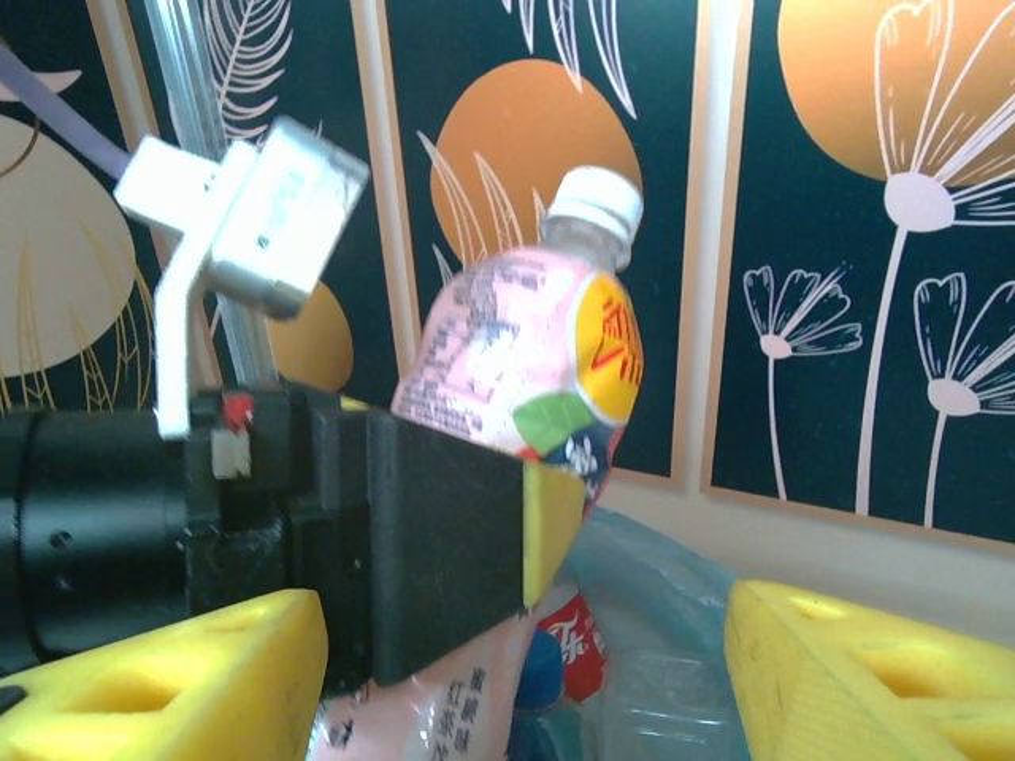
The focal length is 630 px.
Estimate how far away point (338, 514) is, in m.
0.13
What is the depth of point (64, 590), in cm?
12.7
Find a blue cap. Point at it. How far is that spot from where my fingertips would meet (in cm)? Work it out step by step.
Where the fingertips would meet: at (521, 618), depth ≈ 9.3 cm
Blue cap: at (541, 685), depth ≈ 27.1 cm
Forward = object depth - fingertip depth = 27.1 - 9.3 = 17.8 cm
Right of the fingertips ≈ 1.3 cm
Down from the fingertips ≈ 9.5 cm
Total distance = √(forward² + right² + down²) = √(17.8² + 1.3² + 9.5²) = 20.2 cm
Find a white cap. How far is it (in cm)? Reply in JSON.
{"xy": [600, 197], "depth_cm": 19.5}
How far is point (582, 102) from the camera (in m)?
0.57
